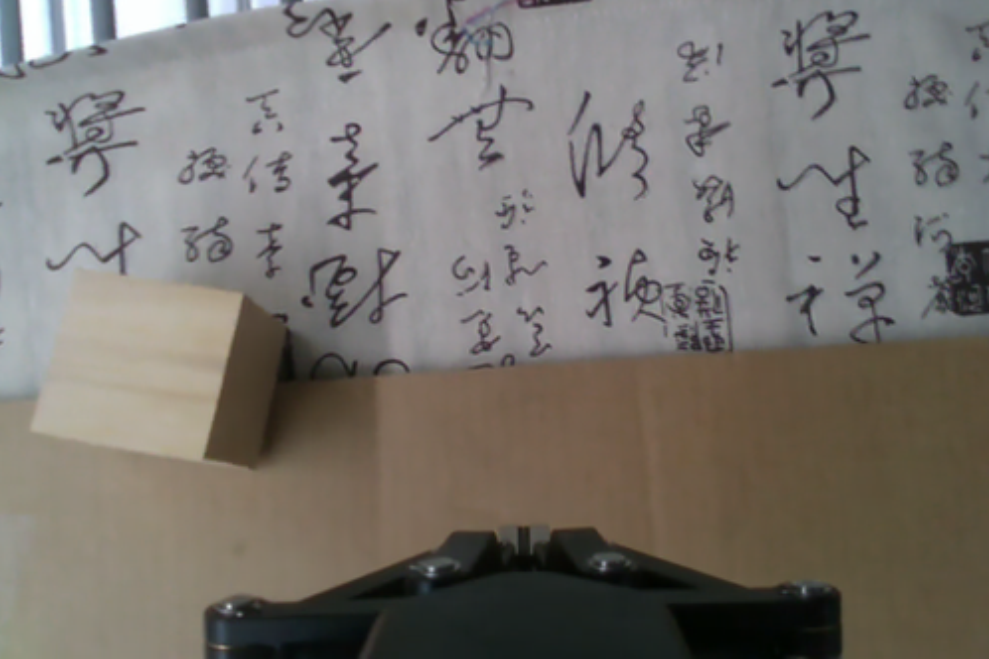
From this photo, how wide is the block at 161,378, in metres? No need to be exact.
approx. 0.08 m
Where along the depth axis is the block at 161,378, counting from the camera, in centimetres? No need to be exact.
approx. 31 cm
